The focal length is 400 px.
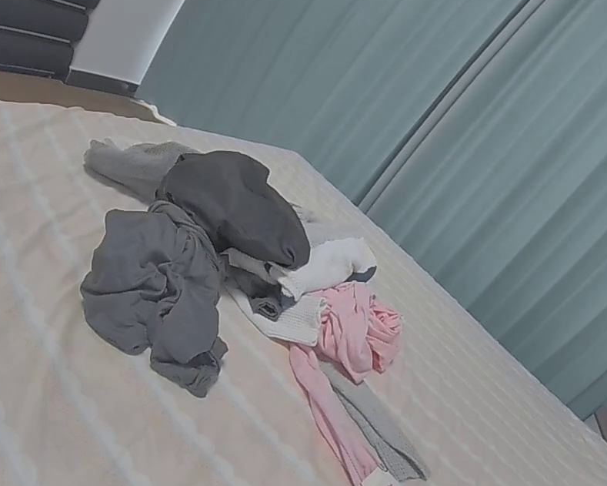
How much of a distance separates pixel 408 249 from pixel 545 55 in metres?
0.944

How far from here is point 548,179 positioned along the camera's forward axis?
1338mm

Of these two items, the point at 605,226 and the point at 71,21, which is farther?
the point at 71,21

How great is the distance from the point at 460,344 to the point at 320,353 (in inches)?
22.62

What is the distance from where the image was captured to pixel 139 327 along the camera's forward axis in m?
0.408

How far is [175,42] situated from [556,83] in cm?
193.8

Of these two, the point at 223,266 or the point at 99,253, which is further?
the point at 223,266

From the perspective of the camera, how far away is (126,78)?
7.621 ft

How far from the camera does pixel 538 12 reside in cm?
131.5

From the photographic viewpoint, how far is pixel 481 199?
57.60 inches

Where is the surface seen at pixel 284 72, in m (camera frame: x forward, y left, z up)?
(1.862, 0.104, 0.792)

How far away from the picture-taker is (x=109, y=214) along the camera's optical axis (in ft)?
1.395

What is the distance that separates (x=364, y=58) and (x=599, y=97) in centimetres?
95.2

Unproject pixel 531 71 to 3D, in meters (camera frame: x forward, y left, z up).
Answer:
(1.344, -0.827, 0.696)

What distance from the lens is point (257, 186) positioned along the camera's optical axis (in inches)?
21.29

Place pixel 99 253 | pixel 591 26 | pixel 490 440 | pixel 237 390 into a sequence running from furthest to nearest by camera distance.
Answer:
pixel 591 26, pixel 490 440, pixel 237 390, pixel 99 253

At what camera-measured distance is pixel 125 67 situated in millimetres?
2263

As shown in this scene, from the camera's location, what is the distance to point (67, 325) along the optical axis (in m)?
0.383

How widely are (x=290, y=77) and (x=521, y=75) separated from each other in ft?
3.262

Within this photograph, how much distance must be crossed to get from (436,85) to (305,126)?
595 millimetres

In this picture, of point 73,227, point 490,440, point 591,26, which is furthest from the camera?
point 591,26

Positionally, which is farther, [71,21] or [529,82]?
[71,21]

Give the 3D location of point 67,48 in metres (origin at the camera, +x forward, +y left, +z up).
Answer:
(1.914, 1.224, 1.027)
